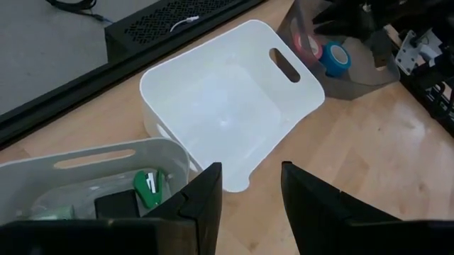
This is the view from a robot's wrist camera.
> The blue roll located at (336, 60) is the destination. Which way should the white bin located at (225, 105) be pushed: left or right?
right
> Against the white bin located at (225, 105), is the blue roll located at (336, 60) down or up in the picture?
up
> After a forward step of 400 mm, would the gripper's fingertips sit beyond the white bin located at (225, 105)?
yes
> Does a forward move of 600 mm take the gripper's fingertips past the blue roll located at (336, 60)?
yes
